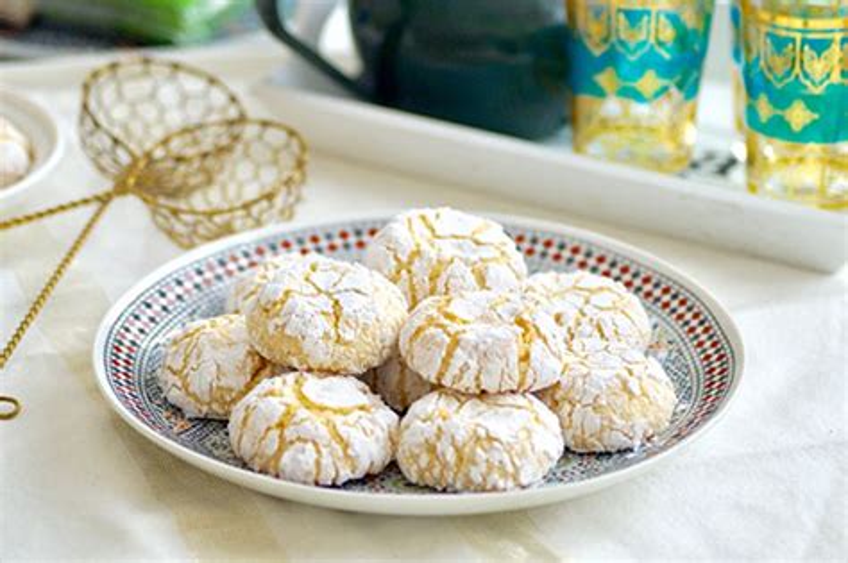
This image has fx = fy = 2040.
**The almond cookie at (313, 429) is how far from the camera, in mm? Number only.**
604

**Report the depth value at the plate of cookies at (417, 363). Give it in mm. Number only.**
620

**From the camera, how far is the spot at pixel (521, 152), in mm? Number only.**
835

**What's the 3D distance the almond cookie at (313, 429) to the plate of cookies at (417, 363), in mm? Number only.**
39

